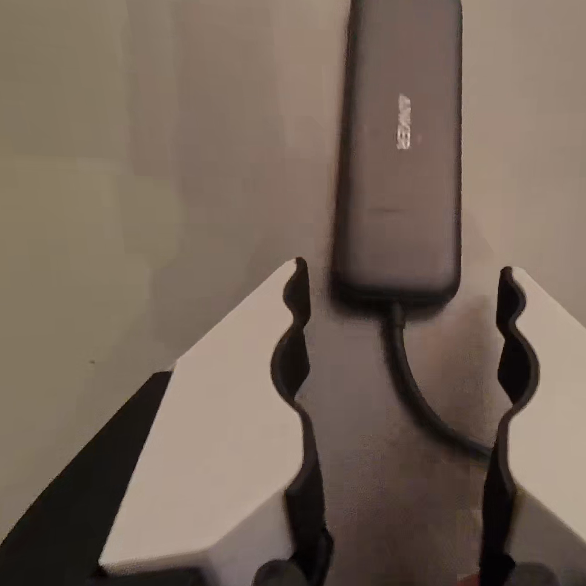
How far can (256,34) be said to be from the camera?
186mm

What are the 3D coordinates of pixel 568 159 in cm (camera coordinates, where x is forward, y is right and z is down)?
(16.3, 10.1, -4.9)

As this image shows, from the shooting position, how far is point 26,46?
0.19 meters

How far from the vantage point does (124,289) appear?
16.4 centimetres

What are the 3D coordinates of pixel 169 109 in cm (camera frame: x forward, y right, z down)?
(18.0, -3.8, -6.1)

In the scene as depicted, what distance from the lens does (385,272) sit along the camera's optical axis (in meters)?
0.15

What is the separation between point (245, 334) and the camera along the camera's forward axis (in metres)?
0.11

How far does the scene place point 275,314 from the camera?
0.11 metres

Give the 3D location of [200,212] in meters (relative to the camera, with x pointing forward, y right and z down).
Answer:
(0.169, -0.027, -0.025)

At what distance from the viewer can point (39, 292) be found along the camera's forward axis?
166mm

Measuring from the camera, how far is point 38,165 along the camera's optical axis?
17.8 centimetres

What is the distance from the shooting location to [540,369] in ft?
0.28
